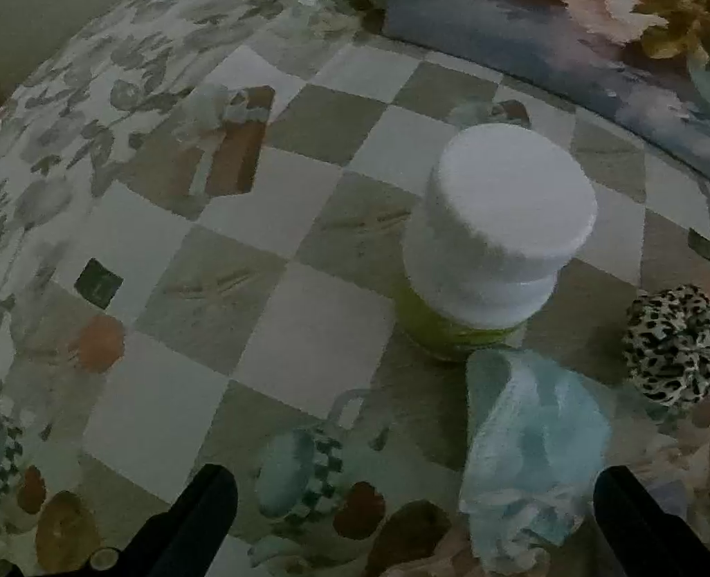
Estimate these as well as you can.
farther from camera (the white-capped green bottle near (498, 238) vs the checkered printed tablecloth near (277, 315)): The checkered printed tablecloth.
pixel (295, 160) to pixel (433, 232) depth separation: 4.9 inches.
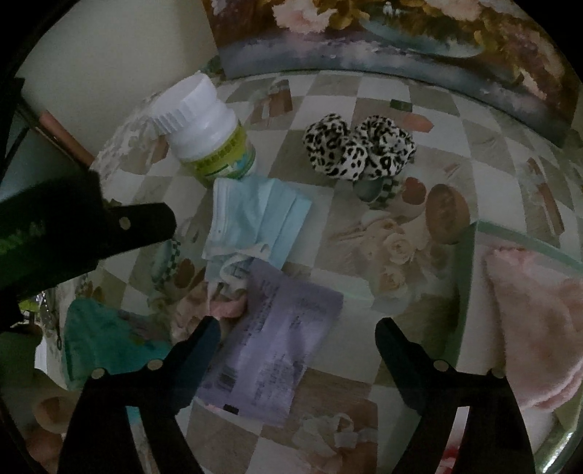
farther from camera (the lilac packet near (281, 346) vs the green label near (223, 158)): The green label.
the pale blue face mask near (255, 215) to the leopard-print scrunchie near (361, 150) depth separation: 0.9 inches.
